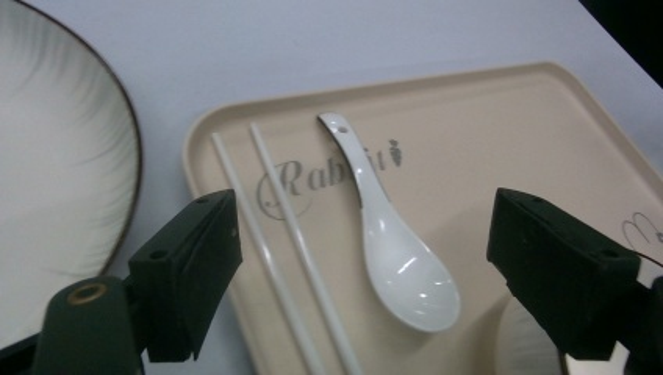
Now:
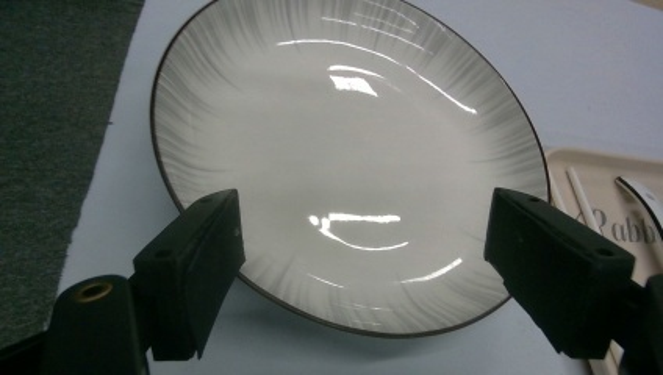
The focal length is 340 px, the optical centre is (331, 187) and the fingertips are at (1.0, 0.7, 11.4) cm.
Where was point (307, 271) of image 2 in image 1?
out of view
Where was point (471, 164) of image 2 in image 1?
[79, 167]
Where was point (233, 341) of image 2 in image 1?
out of view
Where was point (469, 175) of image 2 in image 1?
[76, 184]
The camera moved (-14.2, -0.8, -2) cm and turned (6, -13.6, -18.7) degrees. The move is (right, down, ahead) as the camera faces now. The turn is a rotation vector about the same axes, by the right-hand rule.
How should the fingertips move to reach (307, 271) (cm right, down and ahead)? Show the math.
In image 1: out of view, so can't triangulate
Depth by eye: about 14.4 cm
Right of the camera = (x - centre x) * depth / focal length = (307 - 331) * 14.4 / 340 = -1.0 cm
Down from the camera = (y - centre y) * depth / focal length = (271 - 187) * 14.4 / 340 = 3.6 cm
From the fingertips = (right, down, depth) - fingertips = (-1.0, 3.6, 14.4) - (1.0, 0.7, 11.4) = (-2.0, 2.9, 3.0) cm
Between the fingers? no
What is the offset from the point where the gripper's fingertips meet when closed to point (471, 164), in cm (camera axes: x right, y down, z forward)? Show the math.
In image 1: (79, 167)
Lens distortion: small
With the camera's turn undone = (79, 167) rotated by (-6, 13.6, 18.7) degrees = (199, 145)
Parallax in x = 199 - 471 = -272 px
Pixels from centre = 199 - 331 = -132 px
Depth = (focal length * move right - pixels from centre * move ahead) / parallax = (340 * (-14.2) - (-132) * (-2)) / (-272) = (-4828 - 264) / (-272) = -5092 / (-272) = 18.7 cm
Right of the camera = (x - centre x) * depth / focal length = (471 - 331) * 18.7 / 340 = 7.7 cm
Down from the camera = (y - centre y) * depth / focal length = (164 - 187) * 18.7 / 340 = -1.3 cm
From the fingertips = (right, down, depth) - fingertips = (7.7, -1.3, 18.7) - (1.0, 0.7, 11.4) = (6.7, -2.0, 7.3) cm
Between the fingers? no
